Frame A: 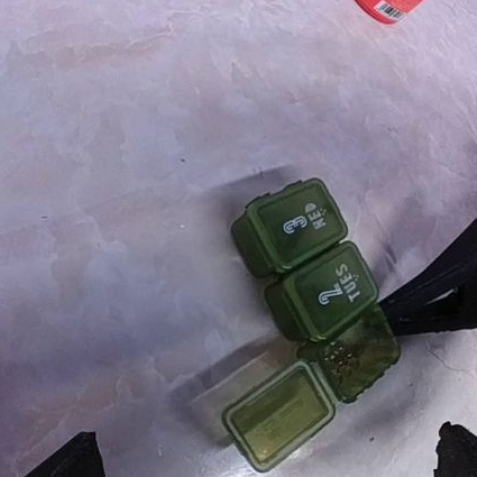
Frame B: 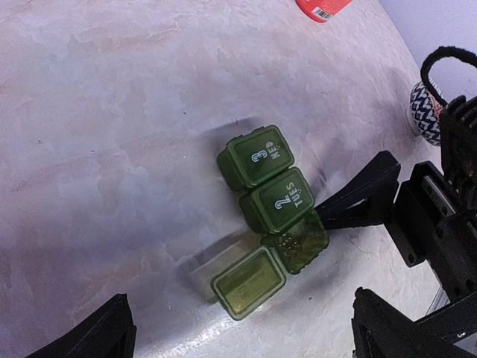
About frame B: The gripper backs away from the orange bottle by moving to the left.
